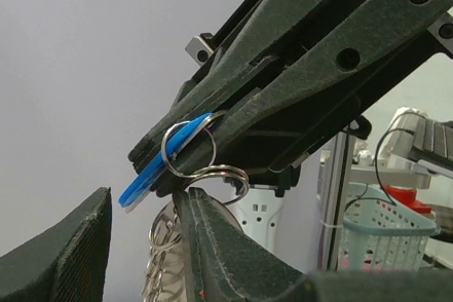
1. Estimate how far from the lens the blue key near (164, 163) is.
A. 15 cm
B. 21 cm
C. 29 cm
A. 15 cm
